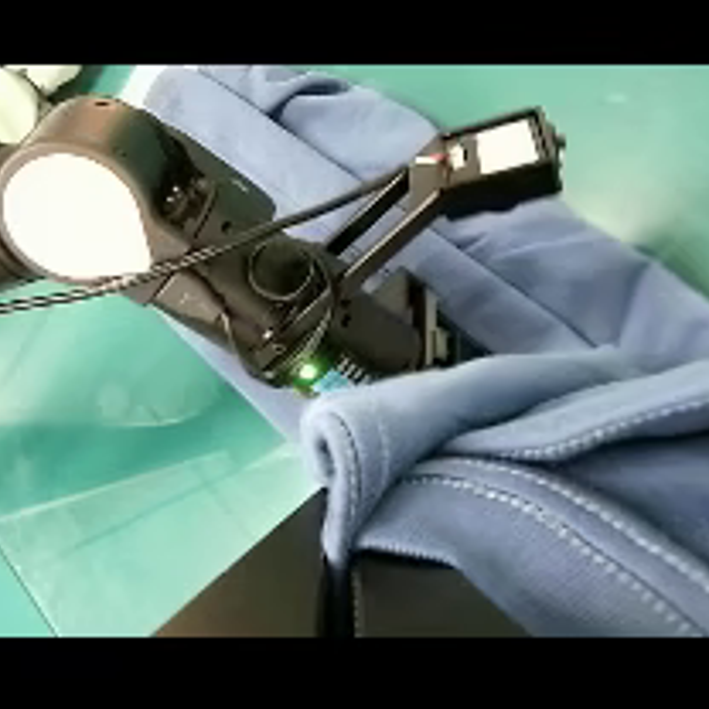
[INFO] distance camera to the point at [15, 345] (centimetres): 59.4
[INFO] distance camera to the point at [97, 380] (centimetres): 55.0
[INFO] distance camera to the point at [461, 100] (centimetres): 44.3
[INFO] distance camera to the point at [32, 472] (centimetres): 57.6
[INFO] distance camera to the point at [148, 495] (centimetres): 52.2
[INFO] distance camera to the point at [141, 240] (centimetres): 30.6
